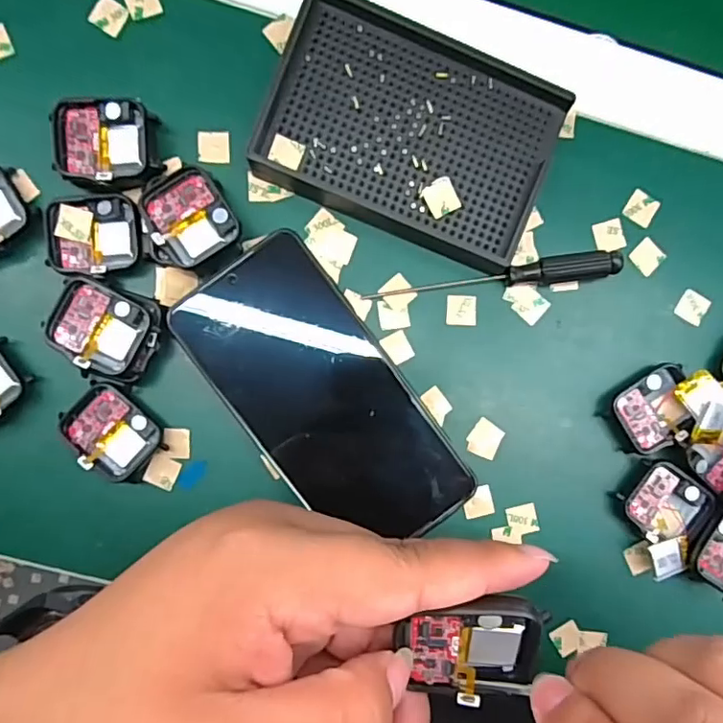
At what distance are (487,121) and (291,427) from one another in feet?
0.590

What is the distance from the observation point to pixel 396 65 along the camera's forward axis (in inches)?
11.46

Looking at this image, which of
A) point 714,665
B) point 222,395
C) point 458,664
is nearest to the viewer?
point 714,665

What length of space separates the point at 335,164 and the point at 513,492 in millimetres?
189

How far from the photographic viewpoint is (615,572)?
0.945 ft

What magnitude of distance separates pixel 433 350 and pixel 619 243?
11.3 centimetres

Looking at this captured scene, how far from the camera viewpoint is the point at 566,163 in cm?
30.1

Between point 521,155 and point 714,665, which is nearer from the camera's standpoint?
point 714,665

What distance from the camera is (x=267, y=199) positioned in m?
0.300

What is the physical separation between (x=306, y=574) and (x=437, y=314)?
186mm

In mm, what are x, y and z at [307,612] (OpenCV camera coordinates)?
(-13, 62, 135)

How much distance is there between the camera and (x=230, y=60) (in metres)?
0.308

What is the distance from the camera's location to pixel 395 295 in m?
0.297

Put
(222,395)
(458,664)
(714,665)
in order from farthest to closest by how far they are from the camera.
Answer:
(222,395) → (458,664) → (714,665)

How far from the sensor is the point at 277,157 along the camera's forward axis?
288mm

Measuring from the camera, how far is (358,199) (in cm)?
28.9

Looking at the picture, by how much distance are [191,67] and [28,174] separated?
0.097 metres

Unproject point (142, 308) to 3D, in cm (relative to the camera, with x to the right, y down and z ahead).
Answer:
(-10.3, -2.4, 28.2)

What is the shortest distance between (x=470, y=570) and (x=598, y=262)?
0.637 feet

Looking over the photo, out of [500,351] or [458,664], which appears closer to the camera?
[458,664]

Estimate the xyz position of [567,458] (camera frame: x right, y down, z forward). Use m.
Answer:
(0.111, 0.053, 0.293)

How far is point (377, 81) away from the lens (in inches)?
11.45
